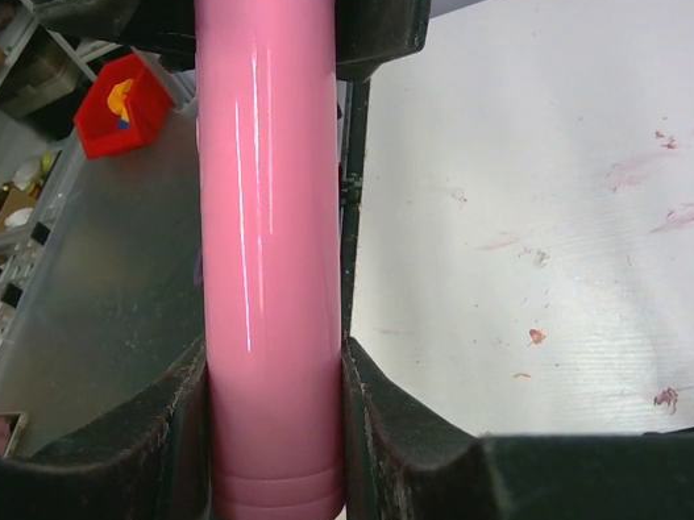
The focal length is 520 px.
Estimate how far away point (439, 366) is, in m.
0.426
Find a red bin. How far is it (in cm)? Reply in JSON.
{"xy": [148, 102], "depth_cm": 83.1}
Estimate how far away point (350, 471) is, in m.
0.103
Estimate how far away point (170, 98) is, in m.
0.874
